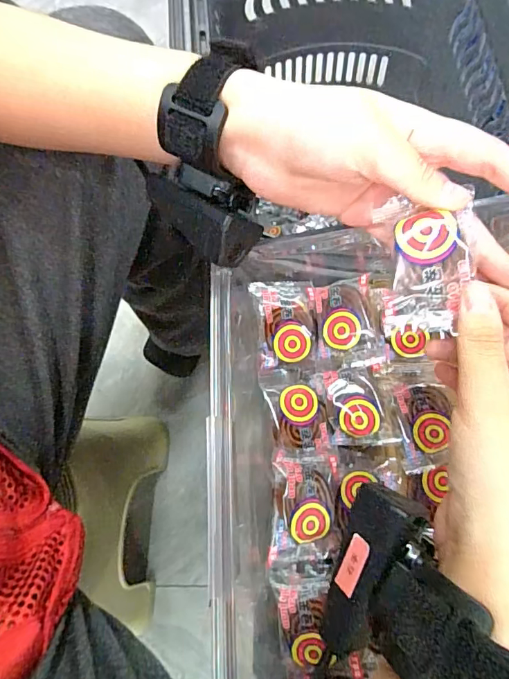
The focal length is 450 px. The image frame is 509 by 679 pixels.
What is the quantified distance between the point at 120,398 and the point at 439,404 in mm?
557

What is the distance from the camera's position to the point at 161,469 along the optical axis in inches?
27.05

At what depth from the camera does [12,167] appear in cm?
30.1

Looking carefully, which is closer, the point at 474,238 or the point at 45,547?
the point at 474,238

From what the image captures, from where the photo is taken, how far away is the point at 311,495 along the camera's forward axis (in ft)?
0.92

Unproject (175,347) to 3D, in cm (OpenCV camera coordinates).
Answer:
(-11.1, 1.0, 65.4)

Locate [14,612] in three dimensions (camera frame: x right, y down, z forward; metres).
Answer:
(-0.151, 0.172, 0.303)

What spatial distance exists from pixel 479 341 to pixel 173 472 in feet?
1.96

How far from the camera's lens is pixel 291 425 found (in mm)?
298

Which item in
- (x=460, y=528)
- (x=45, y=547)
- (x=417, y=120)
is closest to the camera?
(x=460, y=528)

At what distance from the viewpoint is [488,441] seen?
16.2 centimetres

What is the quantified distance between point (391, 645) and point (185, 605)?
0.56 m

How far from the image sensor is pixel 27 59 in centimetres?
22.4

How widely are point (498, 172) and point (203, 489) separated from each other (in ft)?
1.99

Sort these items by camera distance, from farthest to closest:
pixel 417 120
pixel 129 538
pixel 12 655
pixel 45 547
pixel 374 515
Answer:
pixel 129 538, pixel 45 547, pixel 12 655, pixel 374 515, pixel 417 120

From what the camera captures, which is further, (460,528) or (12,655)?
(12,655)

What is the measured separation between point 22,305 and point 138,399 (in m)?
0.42

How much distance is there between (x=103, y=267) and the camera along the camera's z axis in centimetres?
35.7

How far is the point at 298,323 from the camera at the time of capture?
311mm

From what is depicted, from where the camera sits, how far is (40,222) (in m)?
0.32

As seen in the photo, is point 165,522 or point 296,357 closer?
point 296,357

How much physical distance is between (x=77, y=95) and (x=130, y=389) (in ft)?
1.84

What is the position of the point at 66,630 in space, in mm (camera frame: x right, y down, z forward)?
(-126, 196, 322)
